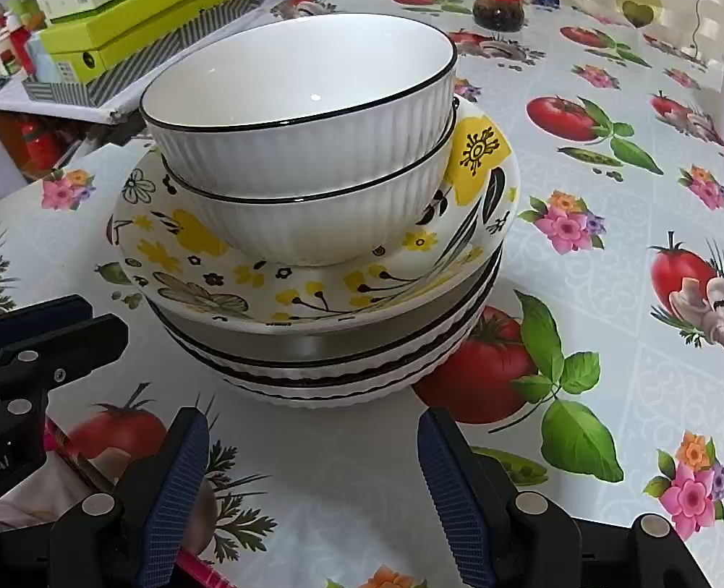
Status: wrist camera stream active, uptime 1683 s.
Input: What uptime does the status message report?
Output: 1683 s
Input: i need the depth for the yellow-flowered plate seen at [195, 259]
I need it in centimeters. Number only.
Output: 19.6
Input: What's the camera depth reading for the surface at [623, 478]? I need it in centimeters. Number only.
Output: 17.3
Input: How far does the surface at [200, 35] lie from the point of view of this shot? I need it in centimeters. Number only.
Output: 51.1
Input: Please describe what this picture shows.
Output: The picture shows a stack of bowls and plates on a tablecloth printed with vegetables and flowers, with black and blue gripper fingers in the foreground.
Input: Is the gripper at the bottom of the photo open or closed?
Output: The gripper is open.
